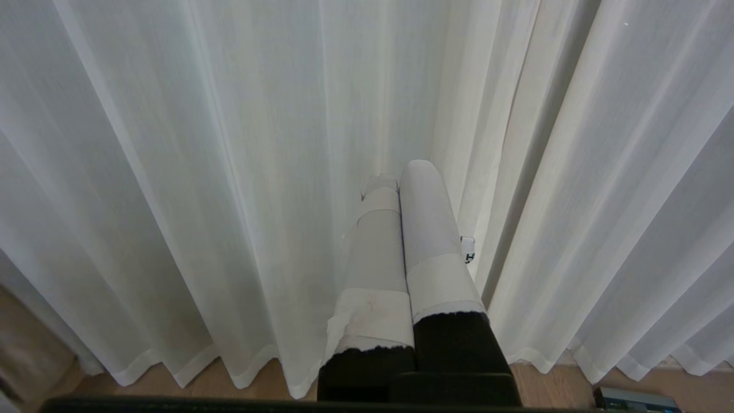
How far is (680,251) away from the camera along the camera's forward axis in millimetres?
798

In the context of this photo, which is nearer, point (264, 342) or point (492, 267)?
point (492, 267)

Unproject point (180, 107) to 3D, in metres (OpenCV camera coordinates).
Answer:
(-0.298, -0.159, 0.582)

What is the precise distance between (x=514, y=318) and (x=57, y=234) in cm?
109.8

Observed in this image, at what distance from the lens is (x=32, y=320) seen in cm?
100.6

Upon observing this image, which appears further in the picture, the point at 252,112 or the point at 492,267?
the point at 492,267

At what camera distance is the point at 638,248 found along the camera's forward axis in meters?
0.873

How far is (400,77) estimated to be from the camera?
547mm

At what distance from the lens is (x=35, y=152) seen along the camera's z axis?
0.618 m

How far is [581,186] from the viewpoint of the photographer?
0.700 meters

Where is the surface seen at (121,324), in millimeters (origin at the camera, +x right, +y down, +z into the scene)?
(-688, 324, 1021)

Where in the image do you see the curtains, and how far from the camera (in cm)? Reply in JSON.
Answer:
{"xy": [229, 172], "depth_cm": 59.7}

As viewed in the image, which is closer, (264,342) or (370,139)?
(370,139)

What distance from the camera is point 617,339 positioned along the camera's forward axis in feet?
3.364

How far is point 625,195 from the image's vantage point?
726mm

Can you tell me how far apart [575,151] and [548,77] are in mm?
172

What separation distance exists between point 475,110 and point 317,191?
31.6 centimetres

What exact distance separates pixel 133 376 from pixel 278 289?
725mm
